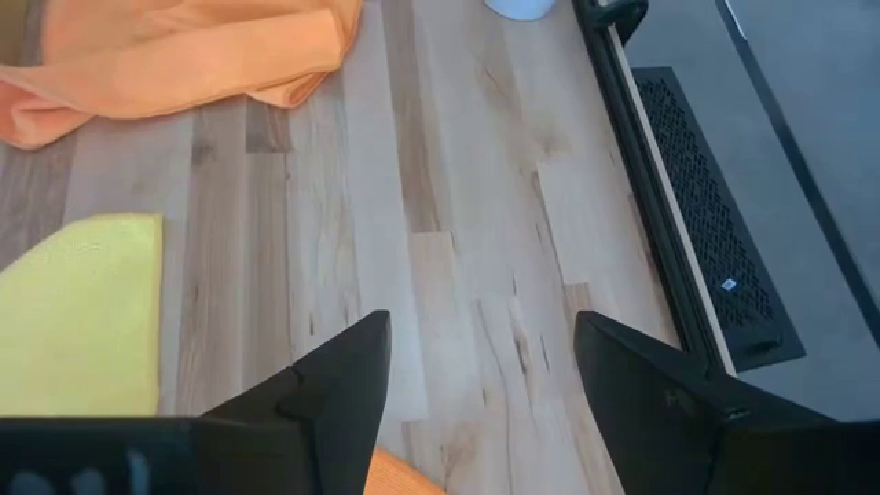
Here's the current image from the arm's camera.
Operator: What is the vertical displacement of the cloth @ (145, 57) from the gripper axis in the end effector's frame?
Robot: Just 77 mm up.
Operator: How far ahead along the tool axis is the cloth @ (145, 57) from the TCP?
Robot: 308 mm along the approach axis.
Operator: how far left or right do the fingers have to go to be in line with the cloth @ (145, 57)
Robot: Around 260 mm to the left.
